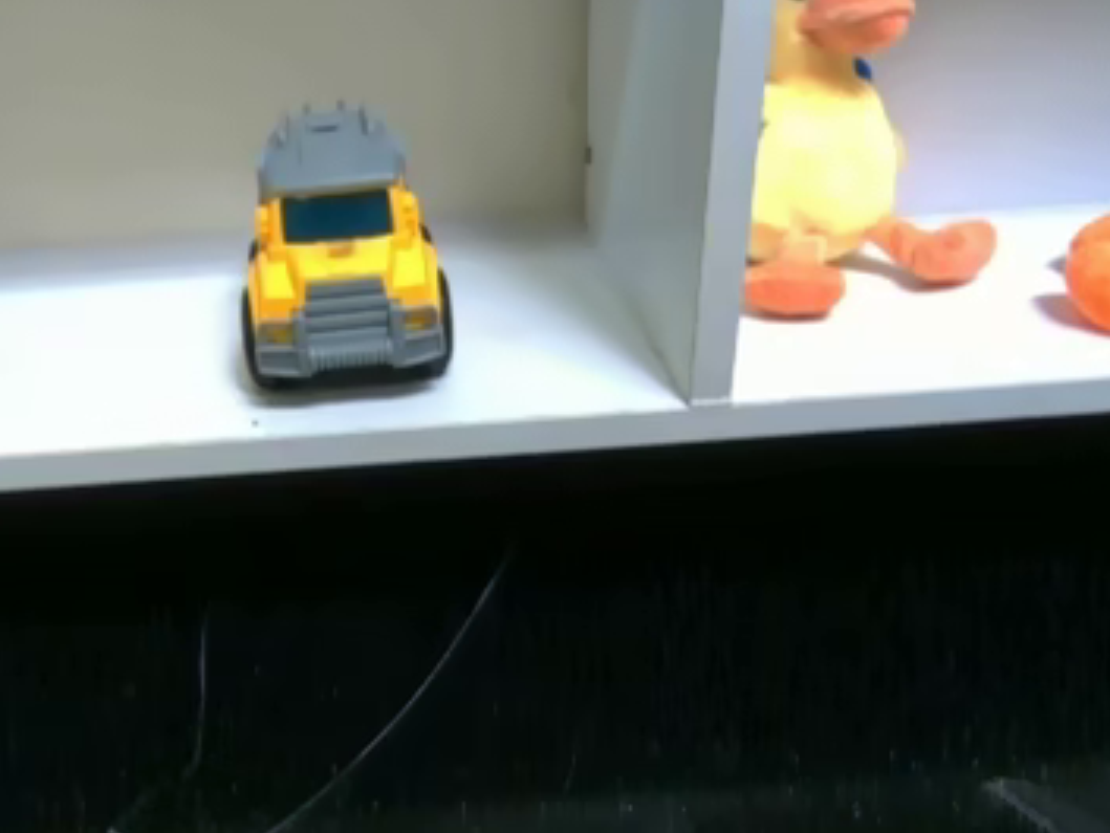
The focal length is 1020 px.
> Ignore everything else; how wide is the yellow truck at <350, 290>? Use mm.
55 mm
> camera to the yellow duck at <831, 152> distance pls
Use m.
0.336 m
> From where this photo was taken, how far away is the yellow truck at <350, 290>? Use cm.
29.9 cm
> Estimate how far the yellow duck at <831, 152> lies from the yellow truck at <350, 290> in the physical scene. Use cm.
17.0 cm
